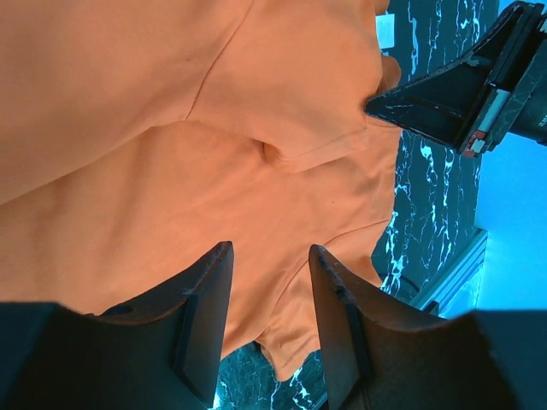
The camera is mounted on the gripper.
**Identify whichever of point x=510, y=248 and point x=82, y=55 lies farther from the camera.**
point x=510, y=248

**Identify whichever of point x=198, y=54 and point x=470, y=265 lies farther from the camera.**
point x=470, y=265

**Identify whichever of point x=324, y=299 and point x=533, y=84 lies farther from the camera.**
point x=533, y=84

**Any idea how far point x=470, y=265 is from point x=198, y=54?**
67.1 centimeters

**Kindly provide the distance between point x=324, y=299 and point x=508, y=145.**
59.5 centimeters

